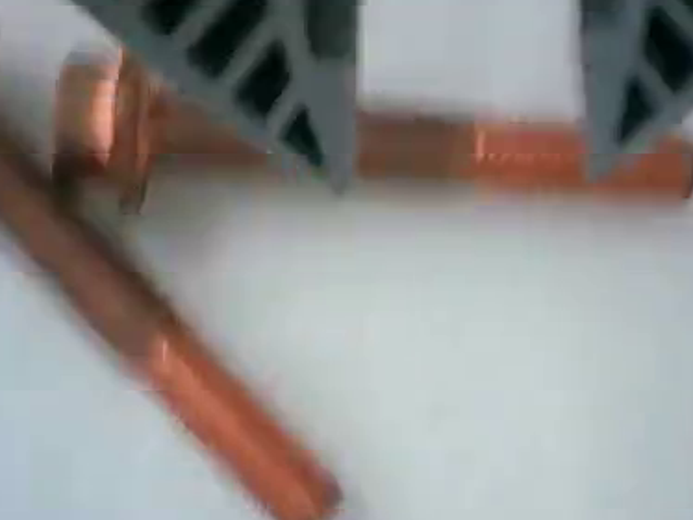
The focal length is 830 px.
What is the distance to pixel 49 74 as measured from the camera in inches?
9.71

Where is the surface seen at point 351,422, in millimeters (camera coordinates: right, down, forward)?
(1, 48, 241)

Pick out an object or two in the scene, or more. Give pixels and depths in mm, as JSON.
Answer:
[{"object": "bolt", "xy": [445, 147], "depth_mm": 231}, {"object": "sheet", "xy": [593, 445], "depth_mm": 242}]

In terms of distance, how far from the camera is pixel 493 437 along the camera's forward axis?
0.242 metres

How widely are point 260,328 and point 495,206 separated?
7.7 centimetres

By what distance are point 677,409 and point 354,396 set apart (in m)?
0.092

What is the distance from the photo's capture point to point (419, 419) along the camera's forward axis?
0.794 feet

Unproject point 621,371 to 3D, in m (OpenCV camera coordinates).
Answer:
(0.079, 0.032, 0.244)

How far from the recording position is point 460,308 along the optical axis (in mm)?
246

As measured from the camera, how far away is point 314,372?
243 millimetres

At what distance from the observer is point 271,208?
9.75 inches

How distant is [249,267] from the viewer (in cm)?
24.6

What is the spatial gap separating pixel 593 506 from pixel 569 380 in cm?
3.7

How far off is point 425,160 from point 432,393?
67 millimetres

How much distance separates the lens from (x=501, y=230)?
248 millimetres
